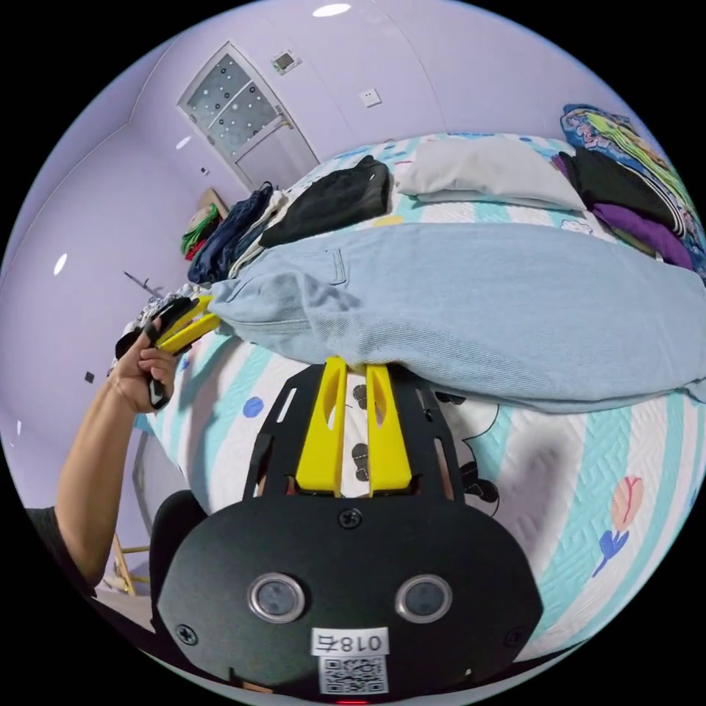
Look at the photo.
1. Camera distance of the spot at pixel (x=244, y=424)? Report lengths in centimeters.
That's 23.2 centimeters.
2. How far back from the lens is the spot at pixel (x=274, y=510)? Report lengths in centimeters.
4.5 centimeters.
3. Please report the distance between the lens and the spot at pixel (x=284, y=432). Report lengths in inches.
Its depth is about 2.9 inches.
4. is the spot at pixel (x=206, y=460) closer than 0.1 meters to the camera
No.
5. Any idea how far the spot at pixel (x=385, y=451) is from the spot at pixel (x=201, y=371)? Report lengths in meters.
My estimate is 0.412 meters.
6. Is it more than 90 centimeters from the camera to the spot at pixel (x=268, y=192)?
No.
